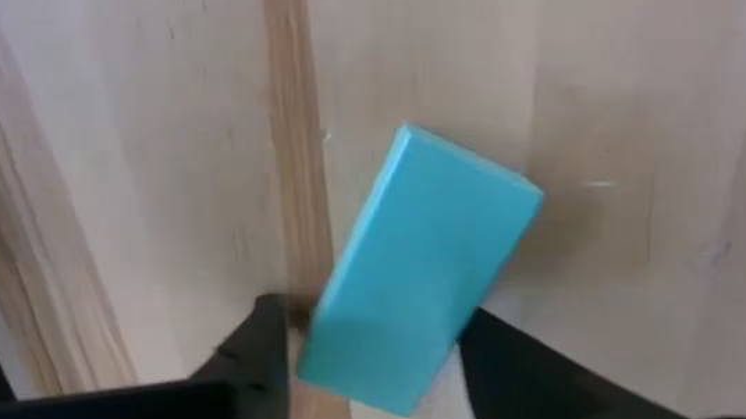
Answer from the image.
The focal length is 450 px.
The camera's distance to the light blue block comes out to 83mm.
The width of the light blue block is 29mm.
